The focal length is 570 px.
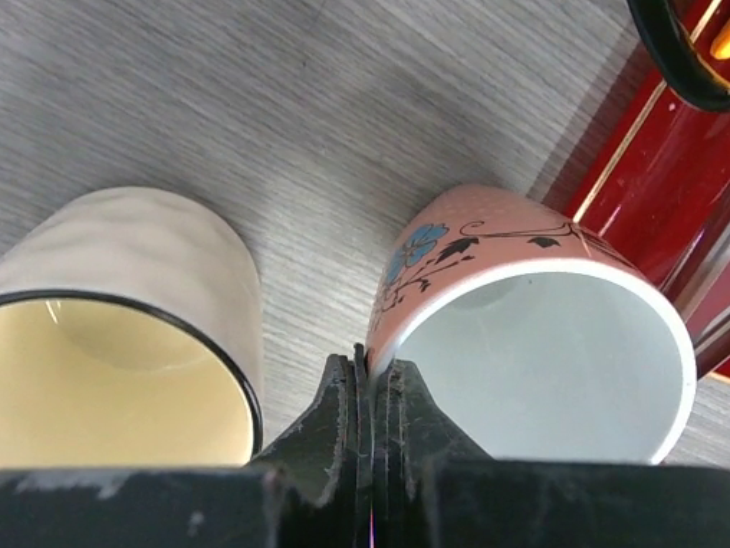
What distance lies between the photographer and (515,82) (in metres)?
0.205

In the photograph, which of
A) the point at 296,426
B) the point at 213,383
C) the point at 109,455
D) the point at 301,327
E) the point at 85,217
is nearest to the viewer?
the point at 296,426

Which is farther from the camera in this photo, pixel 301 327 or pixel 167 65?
pixel 301 327

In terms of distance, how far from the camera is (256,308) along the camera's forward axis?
18.9cm

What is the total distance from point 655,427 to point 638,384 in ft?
0.042

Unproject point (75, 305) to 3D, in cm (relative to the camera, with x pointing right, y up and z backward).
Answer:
(-10.7, -1.2, -21.2)

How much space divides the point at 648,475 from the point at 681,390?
0.119 meters

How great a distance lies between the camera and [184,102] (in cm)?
19.4

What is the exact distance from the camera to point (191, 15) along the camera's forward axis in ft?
0.598

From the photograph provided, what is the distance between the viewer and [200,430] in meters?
0.194

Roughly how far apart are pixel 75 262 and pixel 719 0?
22.0 cm

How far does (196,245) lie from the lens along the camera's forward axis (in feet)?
0.568

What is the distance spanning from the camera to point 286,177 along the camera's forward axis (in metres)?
0.210

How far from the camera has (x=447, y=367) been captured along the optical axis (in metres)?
0.200

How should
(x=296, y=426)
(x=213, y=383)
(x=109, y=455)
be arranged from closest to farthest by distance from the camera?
(x=296, y=426) < (x=109, y=455) < (x=213, y=383)

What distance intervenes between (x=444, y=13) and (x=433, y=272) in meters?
0.107

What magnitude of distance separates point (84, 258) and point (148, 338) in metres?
0.088

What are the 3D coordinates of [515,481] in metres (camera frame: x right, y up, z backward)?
(0.009, -0.012, -0.032)

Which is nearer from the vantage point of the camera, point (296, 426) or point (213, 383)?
point (296, 426)

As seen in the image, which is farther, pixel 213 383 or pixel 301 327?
pixel 301 327

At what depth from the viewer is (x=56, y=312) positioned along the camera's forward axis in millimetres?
211

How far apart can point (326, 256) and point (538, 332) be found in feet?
0.285

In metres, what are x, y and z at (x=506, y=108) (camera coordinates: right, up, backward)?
(0.052, 0.061, -0.209)
